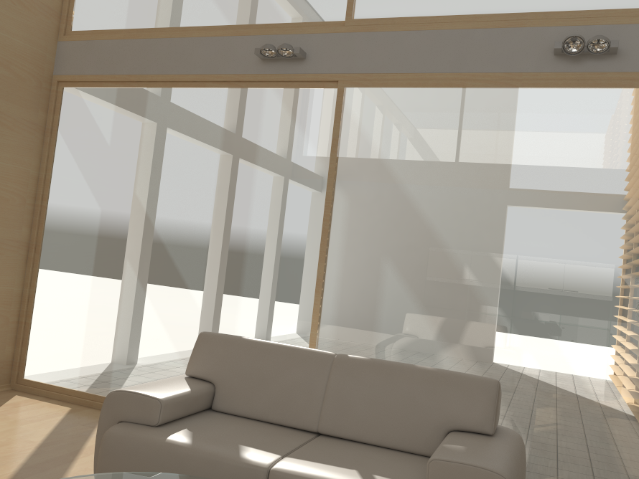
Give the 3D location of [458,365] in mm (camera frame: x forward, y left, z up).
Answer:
(4099, -887, -804)

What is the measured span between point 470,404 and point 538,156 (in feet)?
5.55

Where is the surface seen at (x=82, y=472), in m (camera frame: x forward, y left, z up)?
(3.64, 1.35, -1.33)

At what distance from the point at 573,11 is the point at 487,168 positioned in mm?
1111

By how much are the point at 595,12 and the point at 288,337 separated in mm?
2933

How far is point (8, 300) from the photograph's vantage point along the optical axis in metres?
5.25

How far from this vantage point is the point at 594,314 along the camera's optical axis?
3.85m

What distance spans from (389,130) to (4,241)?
323 centimetres

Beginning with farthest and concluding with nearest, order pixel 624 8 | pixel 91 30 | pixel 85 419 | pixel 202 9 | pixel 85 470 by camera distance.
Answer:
pixel 91 30
pixel 202 9
pixel 85 419
pixel 624 8
pixel 85 470

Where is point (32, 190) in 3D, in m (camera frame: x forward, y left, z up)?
(5.37, 2.44, 0.42)

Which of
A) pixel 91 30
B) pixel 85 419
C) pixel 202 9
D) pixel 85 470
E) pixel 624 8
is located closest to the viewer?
pixel 85 470

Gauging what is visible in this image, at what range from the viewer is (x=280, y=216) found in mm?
4636

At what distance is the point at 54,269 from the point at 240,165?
1885mm

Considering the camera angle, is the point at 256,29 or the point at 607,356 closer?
the point at 607,356

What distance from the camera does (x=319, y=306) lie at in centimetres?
445

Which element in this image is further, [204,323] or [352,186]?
[204,323]

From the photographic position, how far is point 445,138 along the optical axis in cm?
424

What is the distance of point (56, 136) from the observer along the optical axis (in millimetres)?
5423

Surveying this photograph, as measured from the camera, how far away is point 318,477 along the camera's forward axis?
2769 mm

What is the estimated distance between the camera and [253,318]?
4650 mm

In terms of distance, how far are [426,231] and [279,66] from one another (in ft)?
5.46

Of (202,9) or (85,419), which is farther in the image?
(202,9)

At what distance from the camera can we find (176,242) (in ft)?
16.2
